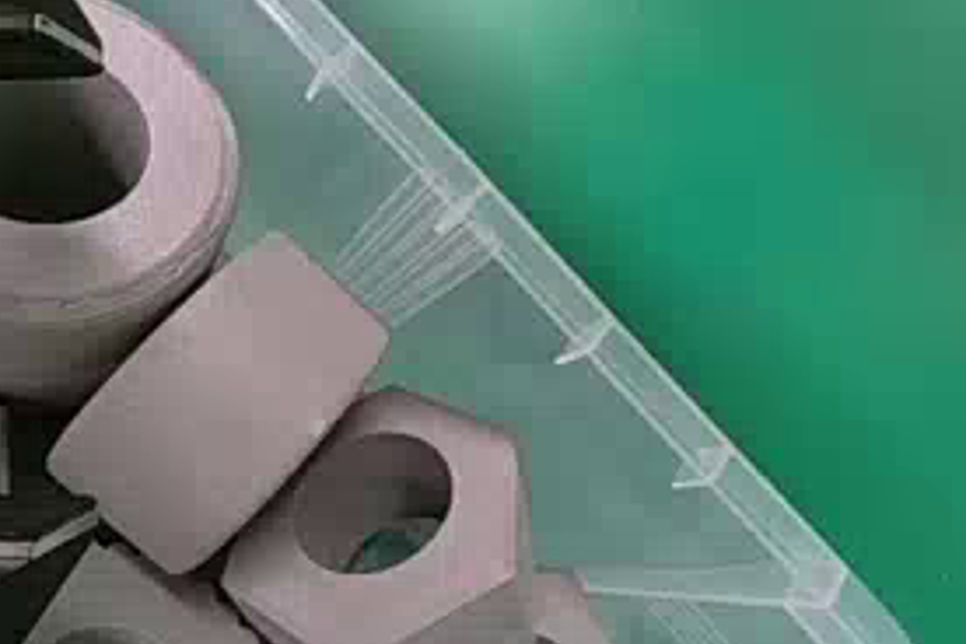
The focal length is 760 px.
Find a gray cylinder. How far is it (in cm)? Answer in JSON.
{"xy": [229, 400], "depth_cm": 18.9}
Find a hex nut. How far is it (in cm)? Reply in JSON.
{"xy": [481, 526], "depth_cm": 21.4}
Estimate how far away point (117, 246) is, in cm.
18.0
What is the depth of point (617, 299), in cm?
39.8
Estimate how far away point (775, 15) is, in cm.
51.4
